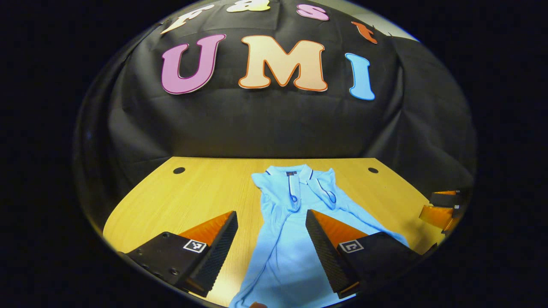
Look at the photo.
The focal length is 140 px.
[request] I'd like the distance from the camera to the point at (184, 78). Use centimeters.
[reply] 37.4 centimeters
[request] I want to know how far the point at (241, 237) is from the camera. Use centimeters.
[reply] 22.4 centimeters
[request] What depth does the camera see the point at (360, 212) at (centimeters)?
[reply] 26.4 centimeters
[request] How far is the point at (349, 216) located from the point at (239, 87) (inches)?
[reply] 22.6 inches
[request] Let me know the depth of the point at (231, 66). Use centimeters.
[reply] 39.0 centimeters
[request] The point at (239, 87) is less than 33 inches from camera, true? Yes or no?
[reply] yes
